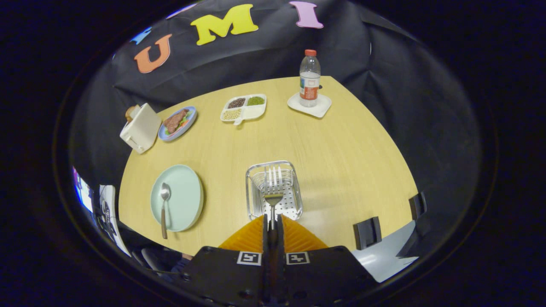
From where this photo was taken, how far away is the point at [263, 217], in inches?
5 inches
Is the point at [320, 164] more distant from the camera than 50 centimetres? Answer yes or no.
no
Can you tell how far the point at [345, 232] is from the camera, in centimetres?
21 centimetres
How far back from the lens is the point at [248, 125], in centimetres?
42 centimetres
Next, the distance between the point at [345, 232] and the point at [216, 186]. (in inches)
12 inches
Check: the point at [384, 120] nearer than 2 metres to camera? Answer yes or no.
yes
